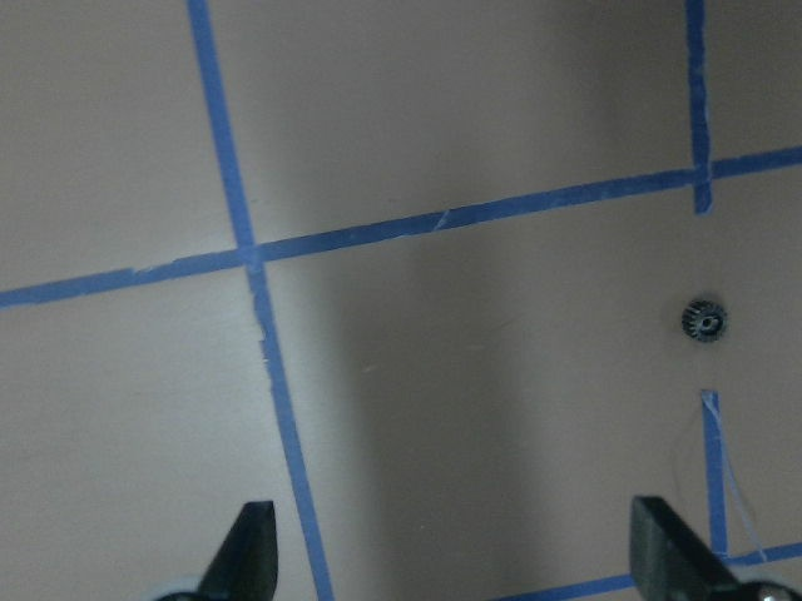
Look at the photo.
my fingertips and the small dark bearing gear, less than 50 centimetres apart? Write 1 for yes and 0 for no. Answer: 1
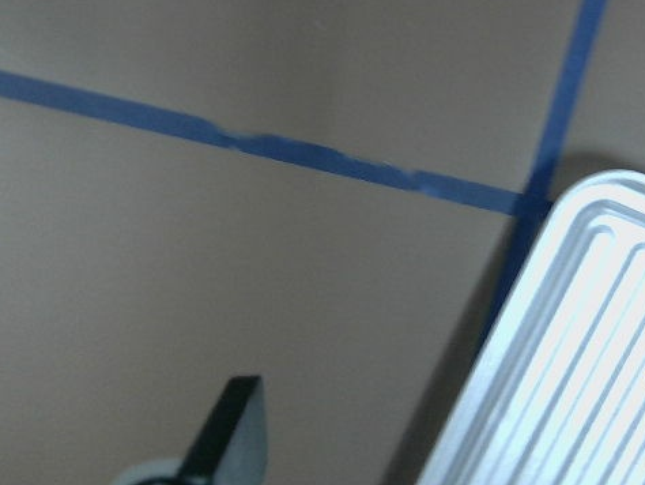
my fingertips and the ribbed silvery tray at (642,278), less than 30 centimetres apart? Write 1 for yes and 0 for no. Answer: 1
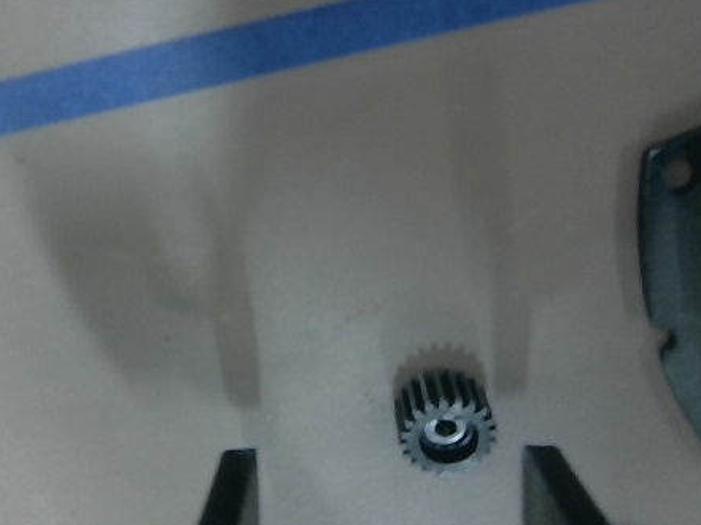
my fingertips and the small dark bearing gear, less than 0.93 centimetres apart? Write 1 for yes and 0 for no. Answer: 0
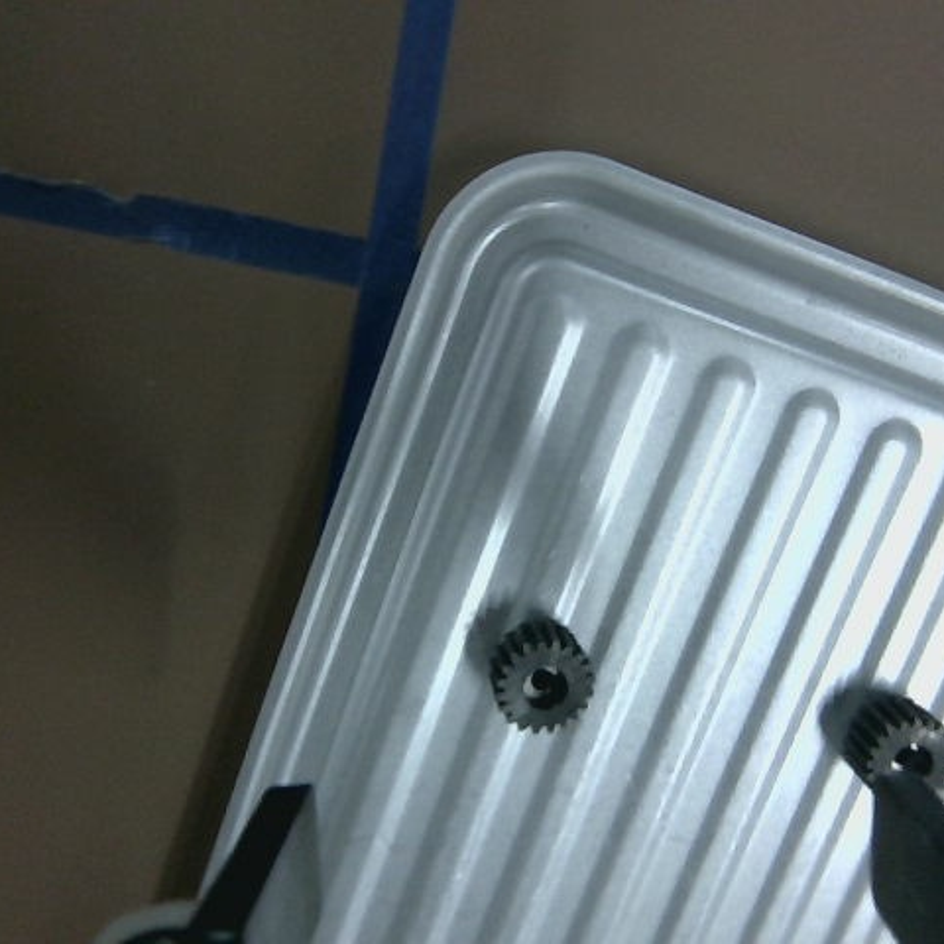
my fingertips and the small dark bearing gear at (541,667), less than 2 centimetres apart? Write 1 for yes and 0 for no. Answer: 0
